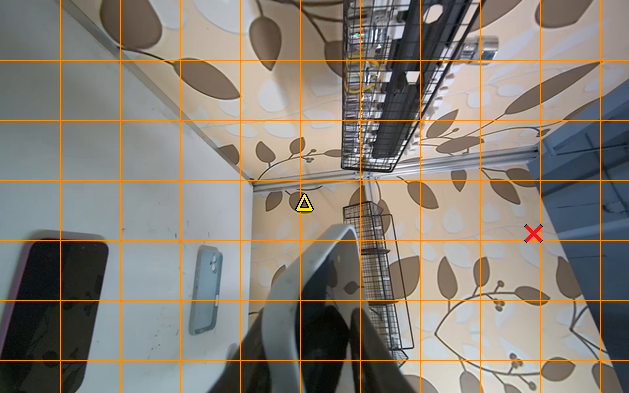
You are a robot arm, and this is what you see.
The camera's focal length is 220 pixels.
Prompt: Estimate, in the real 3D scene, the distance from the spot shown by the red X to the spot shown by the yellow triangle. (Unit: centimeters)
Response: Approx. 71.6 cm

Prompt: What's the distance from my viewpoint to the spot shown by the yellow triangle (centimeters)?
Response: Approx. 80.1 cm

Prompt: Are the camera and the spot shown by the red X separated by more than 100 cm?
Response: No

